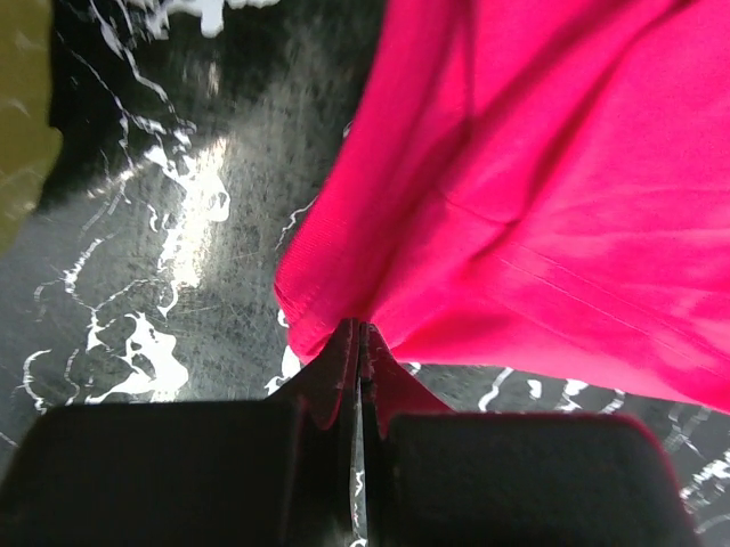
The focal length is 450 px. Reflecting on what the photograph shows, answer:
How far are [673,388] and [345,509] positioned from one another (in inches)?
5.70

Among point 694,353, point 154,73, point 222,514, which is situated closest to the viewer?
point 222,514

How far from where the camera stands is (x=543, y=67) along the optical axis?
0.377 feet

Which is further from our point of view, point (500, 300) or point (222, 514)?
point (500, 300)

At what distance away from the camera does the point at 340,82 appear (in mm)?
134

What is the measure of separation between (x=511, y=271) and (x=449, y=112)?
0.051 meters

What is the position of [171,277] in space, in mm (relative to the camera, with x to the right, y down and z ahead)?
(-72, 0, 162)

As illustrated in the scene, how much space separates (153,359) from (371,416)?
0.451 ft

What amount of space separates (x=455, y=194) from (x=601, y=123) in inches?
1.65

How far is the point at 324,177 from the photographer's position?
14.8 cm

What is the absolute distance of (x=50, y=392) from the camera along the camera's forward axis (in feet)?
0.607

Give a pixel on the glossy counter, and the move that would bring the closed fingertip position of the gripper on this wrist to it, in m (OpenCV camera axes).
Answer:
(200, 194), offset (-0.054, -0.047, -0.001)

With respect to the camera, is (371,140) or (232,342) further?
(232,342)

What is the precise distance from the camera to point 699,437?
0.734 feet

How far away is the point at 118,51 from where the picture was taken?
0.415 ft

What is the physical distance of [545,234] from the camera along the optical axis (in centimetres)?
13.2

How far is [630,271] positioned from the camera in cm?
14.1

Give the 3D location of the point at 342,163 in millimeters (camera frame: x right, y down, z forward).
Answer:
(-8, -36, 141)
